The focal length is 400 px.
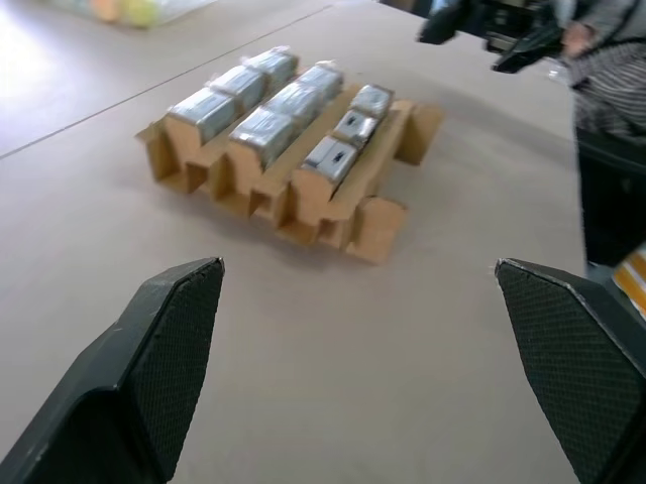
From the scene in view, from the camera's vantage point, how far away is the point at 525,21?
34.2 cm

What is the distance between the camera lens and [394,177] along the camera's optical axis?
31.4 cm

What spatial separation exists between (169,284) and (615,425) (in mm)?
78

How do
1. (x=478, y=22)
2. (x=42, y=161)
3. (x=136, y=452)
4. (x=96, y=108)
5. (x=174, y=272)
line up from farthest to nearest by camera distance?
(x=478, y=22), (x=96, y=108), (x=42, y=161), (x=174, y=272), (x=136, y=452)

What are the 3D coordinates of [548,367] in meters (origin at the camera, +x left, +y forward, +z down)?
(-0.045, 0.078, 0.025)

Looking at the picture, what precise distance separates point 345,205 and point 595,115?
2.907 feet

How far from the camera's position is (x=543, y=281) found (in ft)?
0.265

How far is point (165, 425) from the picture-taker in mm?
66

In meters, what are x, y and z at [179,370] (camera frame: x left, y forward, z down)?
(0.026, 0.072, 0.023)

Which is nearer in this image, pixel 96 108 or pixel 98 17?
pixel 96 108

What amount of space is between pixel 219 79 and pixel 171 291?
0.247 m

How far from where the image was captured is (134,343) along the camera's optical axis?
0.201 feet

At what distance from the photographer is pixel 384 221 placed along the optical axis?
0.224 metres

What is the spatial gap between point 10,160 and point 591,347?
300 mm

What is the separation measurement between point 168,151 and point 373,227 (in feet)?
0.462

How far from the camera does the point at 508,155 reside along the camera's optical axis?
0.358 metres

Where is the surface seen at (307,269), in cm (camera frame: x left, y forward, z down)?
(0.8, 22.2, 1.4)

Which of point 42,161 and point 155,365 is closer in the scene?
point 155,365

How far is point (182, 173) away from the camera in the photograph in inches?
10.31

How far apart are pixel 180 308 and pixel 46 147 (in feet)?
0.811

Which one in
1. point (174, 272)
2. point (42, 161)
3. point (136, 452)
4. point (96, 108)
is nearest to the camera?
point (136, 452)

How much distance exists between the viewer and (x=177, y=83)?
0.350 meters
